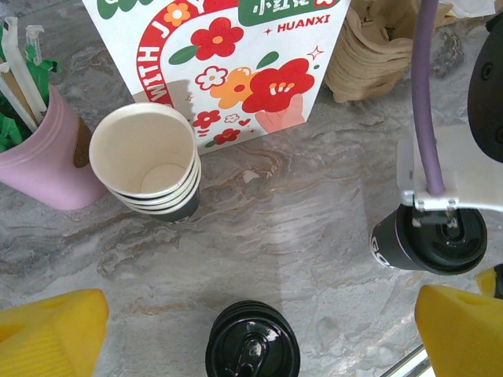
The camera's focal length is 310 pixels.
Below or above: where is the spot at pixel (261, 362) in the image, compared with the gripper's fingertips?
In the image, the spot at pixel (261, 362) is below the gripper's fingertips.
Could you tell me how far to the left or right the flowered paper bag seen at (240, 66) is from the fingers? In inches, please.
Roughly 0.8 in to the left for the flowered paper bag seen at (240, 66).
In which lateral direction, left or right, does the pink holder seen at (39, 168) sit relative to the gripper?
Should be left.
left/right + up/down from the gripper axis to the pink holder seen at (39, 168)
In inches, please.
The in-plane displacement from the gripper axis to the pink holder seen at (39, 168) amounts to 8.3 in to the left and 1.4 in down.
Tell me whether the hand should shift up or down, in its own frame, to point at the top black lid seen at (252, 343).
In gripper coordinates, pointing straight at the top black lid seen at (252, 343) requires the gripper to move down.
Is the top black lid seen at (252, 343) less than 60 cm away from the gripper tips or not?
Yep
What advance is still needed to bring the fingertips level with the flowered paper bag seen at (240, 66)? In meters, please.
About 0.257 m, forward only.
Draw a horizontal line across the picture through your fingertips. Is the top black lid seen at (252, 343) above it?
Nope.
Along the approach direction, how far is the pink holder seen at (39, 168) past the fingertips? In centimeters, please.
Around 20.1 cm to go.
